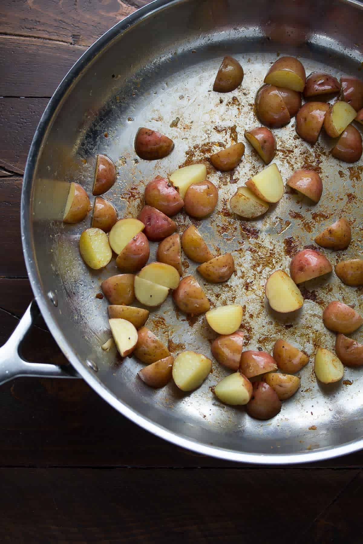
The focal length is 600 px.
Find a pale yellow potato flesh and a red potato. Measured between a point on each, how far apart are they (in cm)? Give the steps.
Pale yellow potato flesh: at (283, 293), depth ~ 46.1 cm
Red potato: at (271, 107), depth ~ 48.1 cm
Offset across the image ~ 14.8 cm
Depth offset = 48.1 - 46.1 = 2.0 cm
Distance = sqrt(offset across the image**2 + depth offset**2) = sqrt(14.8**2 + 2.0**2) = 14.9 cm
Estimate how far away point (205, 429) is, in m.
0.460
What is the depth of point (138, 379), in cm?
46.5
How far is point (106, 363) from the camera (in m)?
0.460
